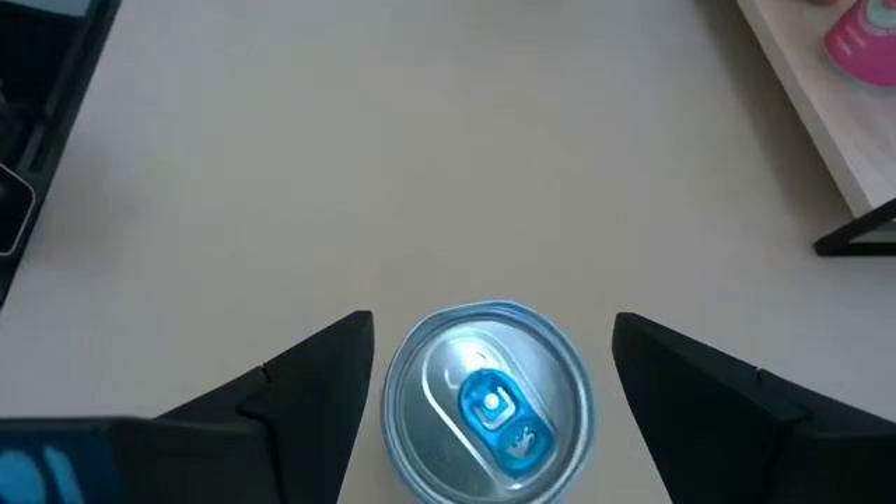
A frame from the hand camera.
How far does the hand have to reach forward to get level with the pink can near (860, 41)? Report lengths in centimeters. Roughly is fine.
25cm
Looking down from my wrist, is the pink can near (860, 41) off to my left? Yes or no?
no
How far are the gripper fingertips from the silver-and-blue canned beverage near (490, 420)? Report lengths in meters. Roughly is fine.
0.02m
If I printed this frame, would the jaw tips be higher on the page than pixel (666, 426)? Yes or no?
yes
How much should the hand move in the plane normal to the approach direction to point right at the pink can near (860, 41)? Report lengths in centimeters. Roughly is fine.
27cm right, 8cm up
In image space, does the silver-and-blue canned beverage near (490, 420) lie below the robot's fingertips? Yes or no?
yes
